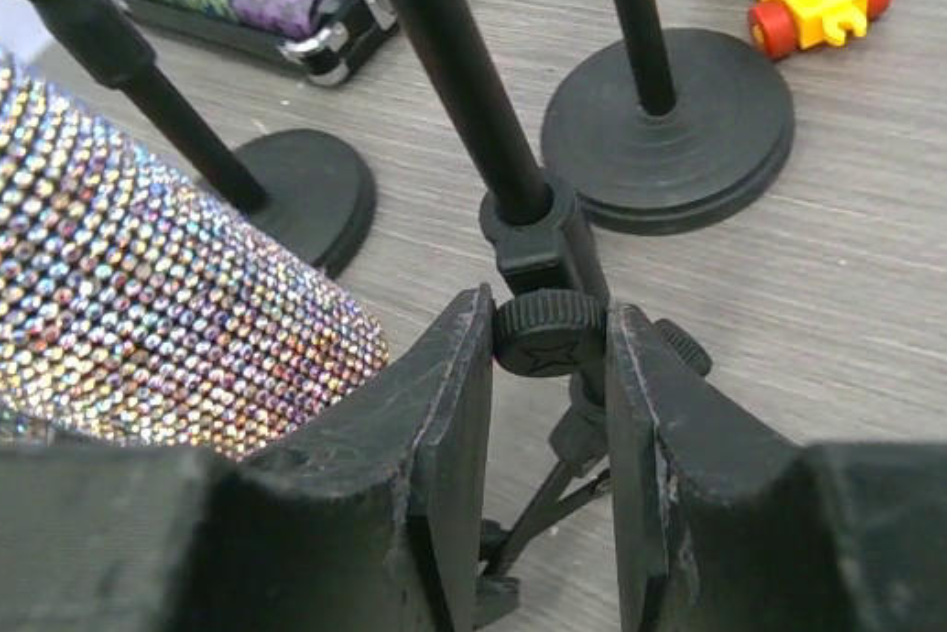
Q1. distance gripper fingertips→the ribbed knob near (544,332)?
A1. Around 0.8 centimeters

